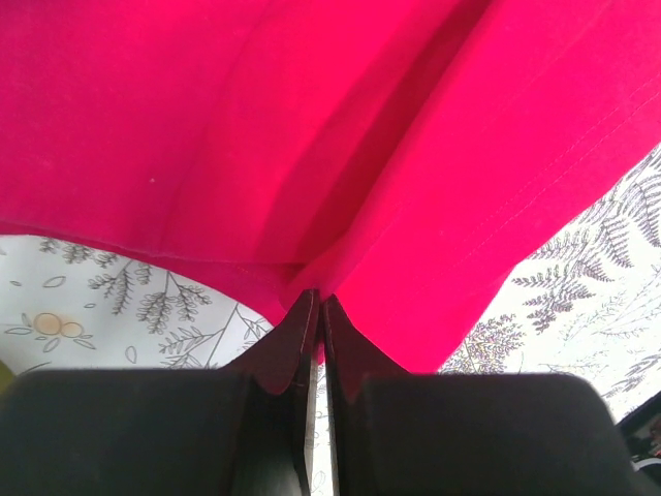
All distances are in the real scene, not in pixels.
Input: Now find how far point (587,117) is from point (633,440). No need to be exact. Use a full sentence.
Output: In the real scene, point (633,440) and point (587,117) are separated by 0.31 m, point to point.
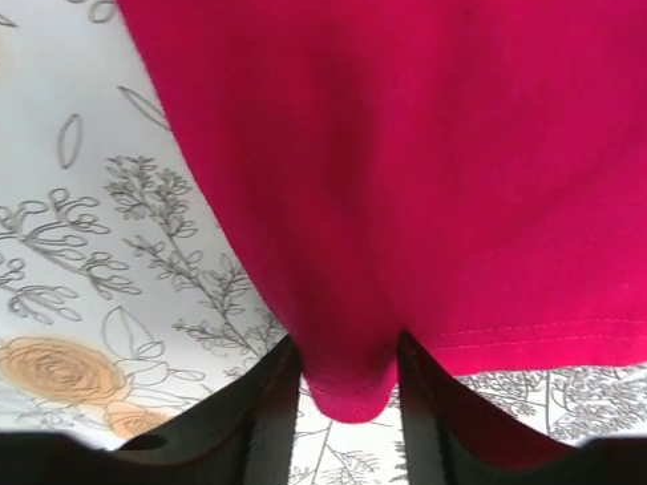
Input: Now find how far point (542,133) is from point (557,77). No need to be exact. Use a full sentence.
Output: In the real scene, point (557,77) and point (542,133) are separated by 0.01 m, point to point.
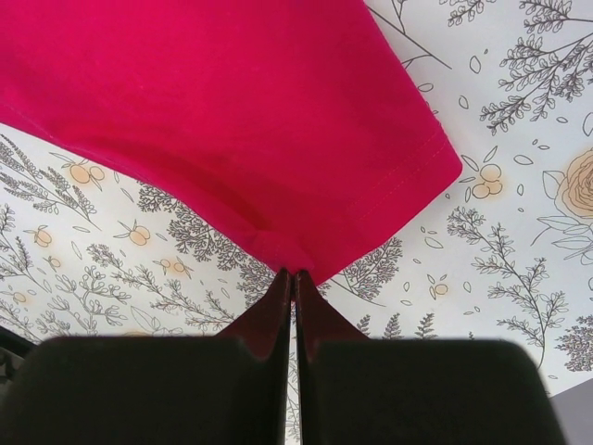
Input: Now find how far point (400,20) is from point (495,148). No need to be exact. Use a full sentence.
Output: In the real scene, point (495,148) and point (400,20) are separated by 0.07 m, point to point.
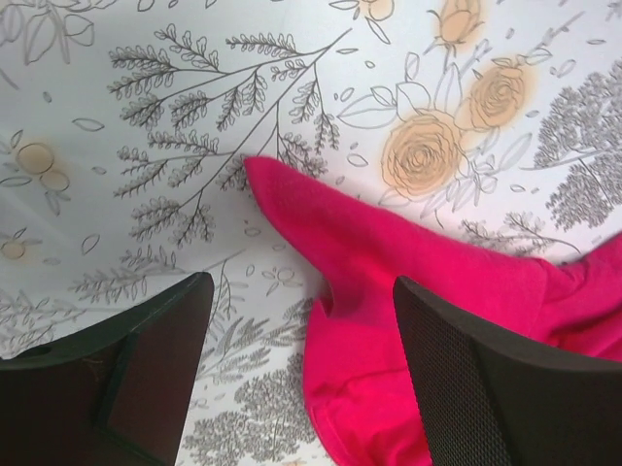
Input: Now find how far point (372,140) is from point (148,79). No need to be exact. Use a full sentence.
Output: In the real scene, point (148,79) and point (372,140) are separated by 0.09 m, point to point.
